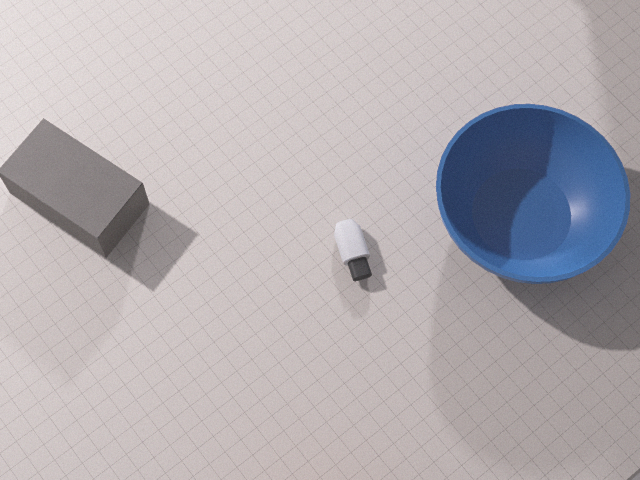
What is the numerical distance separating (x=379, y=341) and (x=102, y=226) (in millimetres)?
183

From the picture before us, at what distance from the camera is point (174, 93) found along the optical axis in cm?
74.4

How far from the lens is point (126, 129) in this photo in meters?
0.73

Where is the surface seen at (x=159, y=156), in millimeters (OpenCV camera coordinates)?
(-105, -55, 727)

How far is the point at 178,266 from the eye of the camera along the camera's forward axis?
0.70 meters

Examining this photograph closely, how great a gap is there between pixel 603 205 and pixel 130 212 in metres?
0.30

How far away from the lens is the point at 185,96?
74.3cm

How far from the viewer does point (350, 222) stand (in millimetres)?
700

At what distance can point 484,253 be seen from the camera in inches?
27.36

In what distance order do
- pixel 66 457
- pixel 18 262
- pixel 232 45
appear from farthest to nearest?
pixel 232 45 → pixel 18 262 → pixel 66 457

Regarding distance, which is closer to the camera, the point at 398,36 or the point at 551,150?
the point at 551,150

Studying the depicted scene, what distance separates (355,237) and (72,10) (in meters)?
0.26

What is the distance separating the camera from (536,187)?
2.359 ft

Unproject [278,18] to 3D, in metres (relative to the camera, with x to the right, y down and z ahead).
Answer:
(-0.029, -0.153, 0.767)

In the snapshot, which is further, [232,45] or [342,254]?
[232,45]

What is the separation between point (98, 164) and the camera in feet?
2.25

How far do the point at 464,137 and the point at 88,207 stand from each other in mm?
236
